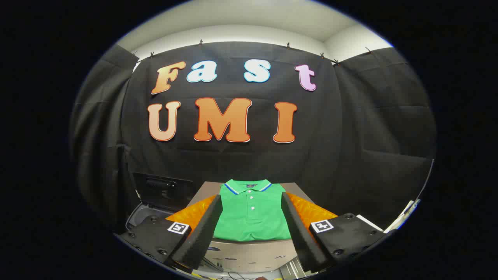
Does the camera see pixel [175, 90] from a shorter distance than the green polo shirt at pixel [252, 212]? no
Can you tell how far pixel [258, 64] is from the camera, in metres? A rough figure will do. That's 0.75 metres.
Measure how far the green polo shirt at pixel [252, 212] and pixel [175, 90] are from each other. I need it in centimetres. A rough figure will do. Around 96 centimetres, point to point.
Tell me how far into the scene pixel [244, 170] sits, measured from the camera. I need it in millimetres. Approximately 860 millimetres.
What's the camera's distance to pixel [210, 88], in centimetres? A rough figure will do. Around 75 centimetres.
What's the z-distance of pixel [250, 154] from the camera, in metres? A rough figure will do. About 0.85 metres.
